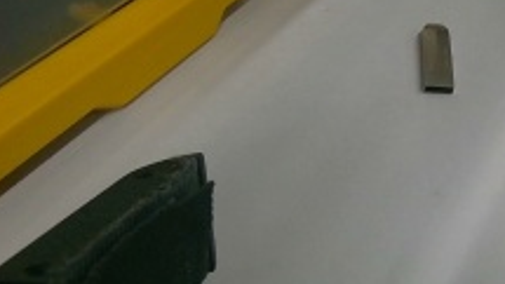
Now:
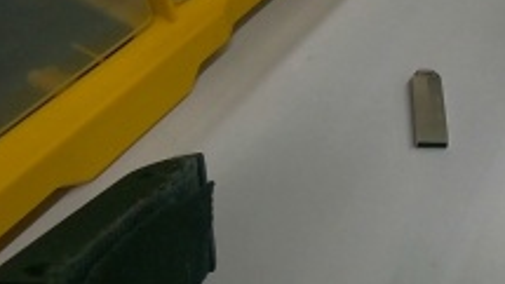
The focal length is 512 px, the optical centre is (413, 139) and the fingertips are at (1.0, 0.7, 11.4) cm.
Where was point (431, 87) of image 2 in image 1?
[440, 39]
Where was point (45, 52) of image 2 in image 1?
out of view
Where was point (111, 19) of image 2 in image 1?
out of view
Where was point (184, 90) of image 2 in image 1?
[211, 29]
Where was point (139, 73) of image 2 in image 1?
[171, 10]
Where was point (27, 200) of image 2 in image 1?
[66, 116]
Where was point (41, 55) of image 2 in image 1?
out of view
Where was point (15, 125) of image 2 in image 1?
[55, 51]
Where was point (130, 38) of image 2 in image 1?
out of view
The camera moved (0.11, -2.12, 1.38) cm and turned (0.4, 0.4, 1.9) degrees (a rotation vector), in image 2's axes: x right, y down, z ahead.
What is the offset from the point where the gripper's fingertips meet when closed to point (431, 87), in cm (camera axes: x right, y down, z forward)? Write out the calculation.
In image 1: (440, 39)
Lens distortion: small
Without the rotation = (440, 39) rotated by (-0.4, -0.4, -1.9) degrees = (433, 42)
Parallax in y = 42 - 87 = -45 px
Pixels from centre = 42 - 139 = -97 px
Depth = (focal length * move down - pixels from centre * move ahead) / parallax = (512 * (-2.12) - (-97) * 1.38) / (-45) = (-1085.44 - (-133.86)) / (-45) = -951.58 / (-45) = 21.1 cm
Right of the camera = (x - centre x) * depth / focal length = (431 - 413) * 21.1 / 512 = 0.7 cm
Down from the camera = (y - centre y) * depth / focal length = (87 - 139) * 21.1 / 512 = -2.1 cm
Offset = (right, down, depth) - fingertips = (0.7, -2.1, 21.1) - (1.0, 0.7, 11.4) = (-0.3, -2.8, 9.7) cm
If I closed now, would that point be between the fingertips? no
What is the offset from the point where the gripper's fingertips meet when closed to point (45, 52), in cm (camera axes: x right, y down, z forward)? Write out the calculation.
In image 1: out of view, so can't triangulate
Depth by eye ~ 15.1 cm
Right of the camera ~ -11.0 cm
Down from the camera ~ -2.6 cm
Offset = (right, down, depth) - fingertips = (-11.0, -2.6, 15.1) - (1.0, 0.7, 11.4) = (-12.0, -3.3, 3.7) cm
If I closed now, would that point be between the fingertips? no
